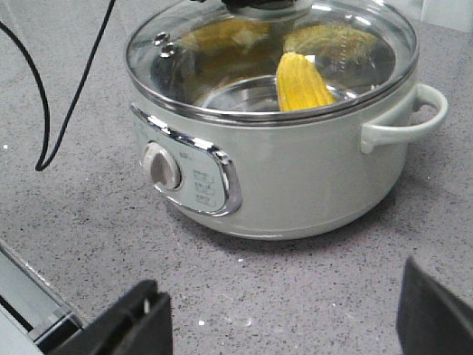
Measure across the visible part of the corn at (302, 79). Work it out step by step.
Actual size: about 4.2 cm
Edge pixels: (277, 83), (321, 77)
Size in the image = sqrt((321 - 277)^2 + (83 - 77)^2) = 44 px
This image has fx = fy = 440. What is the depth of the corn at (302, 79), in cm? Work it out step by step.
Distance from the camera = focal length * actual size / size in the image = 440 * 4.2 / 44 = 42.0 cm
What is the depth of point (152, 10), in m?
0.79
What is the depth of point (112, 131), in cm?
52.6
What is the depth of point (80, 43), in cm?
70.5
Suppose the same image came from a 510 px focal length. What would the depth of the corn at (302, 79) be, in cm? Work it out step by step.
Distance from the camera = focal length * actual size / size in the image = 510 * 4.2 / 44 = 48.7 cm
